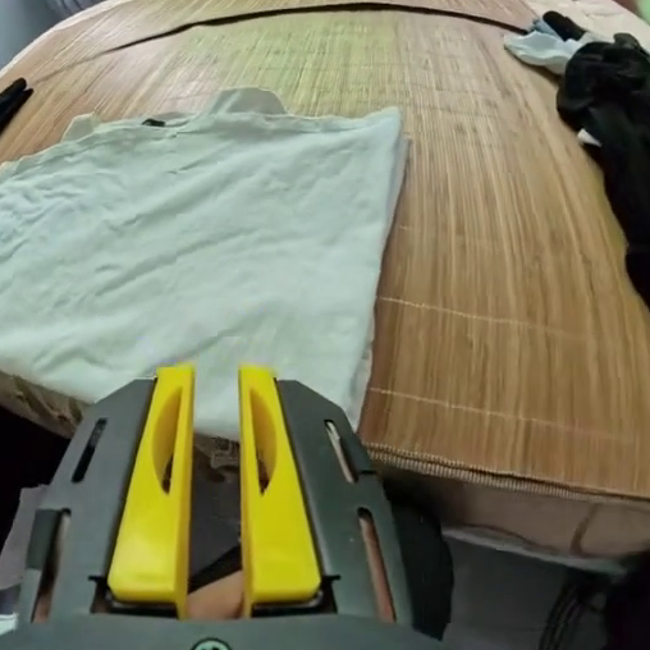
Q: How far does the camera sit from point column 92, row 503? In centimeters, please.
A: About 5.7 centimeters
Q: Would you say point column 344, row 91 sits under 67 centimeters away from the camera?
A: Yes
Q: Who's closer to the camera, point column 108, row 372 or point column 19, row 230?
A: Point column 108, row 372
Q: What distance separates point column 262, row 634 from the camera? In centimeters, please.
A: About 4.0 centimeters
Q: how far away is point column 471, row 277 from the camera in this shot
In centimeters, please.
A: About 27.6 centimeters
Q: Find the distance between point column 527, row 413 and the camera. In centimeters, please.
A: About 22.4 centimeters
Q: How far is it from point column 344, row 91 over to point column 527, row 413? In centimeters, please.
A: About 40.1 centimeters
